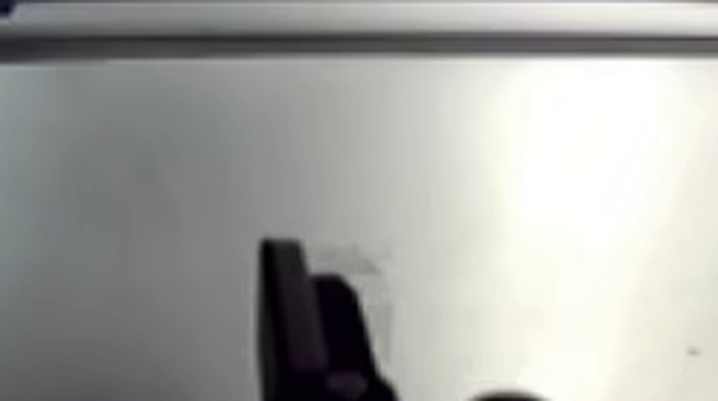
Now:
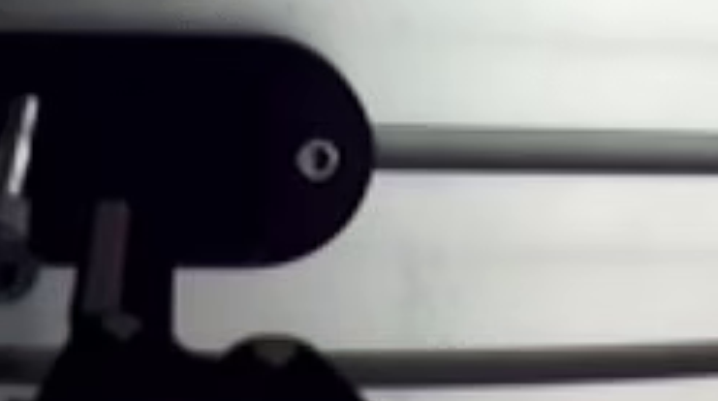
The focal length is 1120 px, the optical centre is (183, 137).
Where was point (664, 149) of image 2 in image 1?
out of view
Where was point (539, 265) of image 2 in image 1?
out of view
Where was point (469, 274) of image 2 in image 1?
out of view
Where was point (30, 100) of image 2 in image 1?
out of view
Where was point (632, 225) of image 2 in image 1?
out of view
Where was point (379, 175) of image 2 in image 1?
out of view
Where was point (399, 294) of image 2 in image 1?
out of view
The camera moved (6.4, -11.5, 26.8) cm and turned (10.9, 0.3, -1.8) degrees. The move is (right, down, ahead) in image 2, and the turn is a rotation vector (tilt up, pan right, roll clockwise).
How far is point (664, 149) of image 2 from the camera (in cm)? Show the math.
In image 1: out of view, so can't triangulate
Depth by eye ~ 22.8 cm
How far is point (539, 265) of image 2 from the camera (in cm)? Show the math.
In image 1: out of view, so can't triangulate
Depth by eye ~ 23.0 cm
